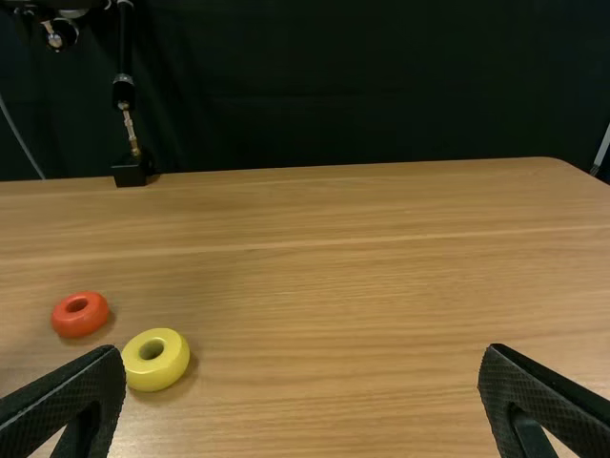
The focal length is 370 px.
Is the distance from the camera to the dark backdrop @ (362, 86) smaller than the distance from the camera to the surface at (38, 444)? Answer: No.
